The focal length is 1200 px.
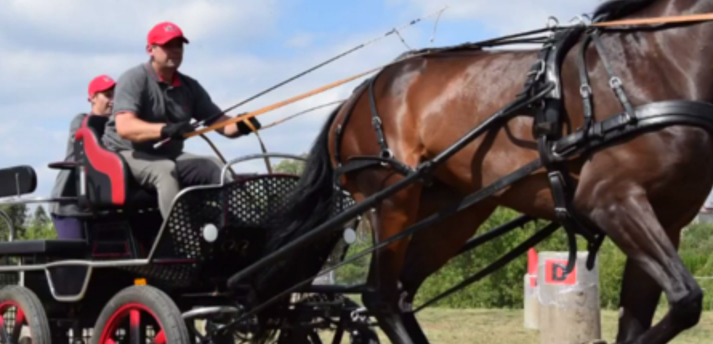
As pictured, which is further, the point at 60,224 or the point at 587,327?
the point at 587,327

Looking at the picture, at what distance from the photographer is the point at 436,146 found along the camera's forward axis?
19.5 feet

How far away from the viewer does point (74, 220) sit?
7455 millimetres

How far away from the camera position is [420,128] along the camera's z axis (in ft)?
19.8

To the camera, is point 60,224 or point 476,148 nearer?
point 476,148

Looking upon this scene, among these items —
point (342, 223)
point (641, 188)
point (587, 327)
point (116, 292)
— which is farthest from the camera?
point (587, 327)

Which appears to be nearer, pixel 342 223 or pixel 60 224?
pixel 342 223

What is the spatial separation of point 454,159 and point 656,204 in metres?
1.07

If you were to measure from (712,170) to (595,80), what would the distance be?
0.62 m

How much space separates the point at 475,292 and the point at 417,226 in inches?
825

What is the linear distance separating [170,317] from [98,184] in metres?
1.05

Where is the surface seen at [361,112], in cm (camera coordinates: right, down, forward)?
(3, -32, 646)

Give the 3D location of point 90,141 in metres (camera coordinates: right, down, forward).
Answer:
(-1.56, -0.18, 6.98)

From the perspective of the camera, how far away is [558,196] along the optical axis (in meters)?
5.24

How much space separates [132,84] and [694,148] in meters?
3.29

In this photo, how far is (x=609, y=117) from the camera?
5096 millimetres

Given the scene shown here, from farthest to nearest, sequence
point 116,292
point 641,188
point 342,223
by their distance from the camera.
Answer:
1. point 116,292
2. point 342,223
3. point 641,188

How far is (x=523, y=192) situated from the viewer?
5498 mm

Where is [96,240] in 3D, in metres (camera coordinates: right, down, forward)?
(-1.56, 0.41, 7.16)

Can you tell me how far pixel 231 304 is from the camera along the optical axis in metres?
6.75

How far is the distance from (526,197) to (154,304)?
2.12 m

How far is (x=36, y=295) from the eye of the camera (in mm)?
7400

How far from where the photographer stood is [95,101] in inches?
338
